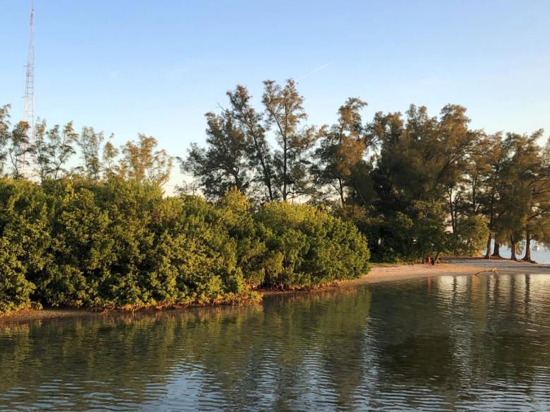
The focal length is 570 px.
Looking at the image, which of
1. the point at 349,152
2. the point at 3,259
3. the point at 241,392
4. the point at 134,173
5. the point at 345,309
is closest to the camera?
the point at 241,392

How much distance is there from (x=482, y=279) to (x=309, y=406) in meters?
45.4

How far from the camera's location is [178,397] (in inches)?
545

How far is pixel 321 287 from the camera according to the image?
42.0 metres

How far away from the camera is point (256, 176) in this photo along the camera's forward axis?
7326 cm

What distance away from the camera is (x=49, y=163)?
5674 cm

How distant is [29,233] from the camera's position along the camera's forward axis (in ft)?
82.5

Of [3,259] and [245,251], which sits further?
[245,251]

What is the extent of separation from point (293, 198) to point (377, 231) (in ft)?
39.4

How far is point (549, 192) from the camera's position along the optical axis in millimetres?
75717

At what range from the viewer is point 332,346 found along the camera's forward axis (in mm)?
20656

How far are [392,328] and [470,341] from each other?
3773mm

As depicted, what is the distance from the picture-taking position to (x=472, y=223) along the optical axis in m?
66.7

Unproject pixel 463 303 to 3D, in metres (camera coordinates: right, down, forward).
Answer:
(11.48, 5.95, 34.94)

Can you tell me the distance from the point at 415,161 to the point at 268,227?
39897 mm

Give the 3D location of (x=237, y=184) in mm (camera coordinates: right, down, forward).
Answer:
(-4778, -2677, 72508)

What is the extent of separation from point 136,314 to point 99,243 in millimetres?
3892

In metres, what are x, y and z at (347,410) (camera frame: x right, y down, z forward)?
(1.65, 4.72, 13.12)

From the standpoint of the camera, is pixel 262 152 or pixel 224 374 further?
pixel 262 152

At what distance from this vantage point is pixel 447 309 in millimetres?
31963

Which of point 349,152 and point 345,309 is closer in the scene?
point 345,309

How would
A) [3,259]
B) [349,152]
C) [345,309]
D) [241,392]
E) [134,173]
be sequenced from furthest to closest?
[349,152] > [134,173] > [345,309] > [3,259] > [241,392]

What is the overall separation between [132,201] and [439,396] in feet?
63.4
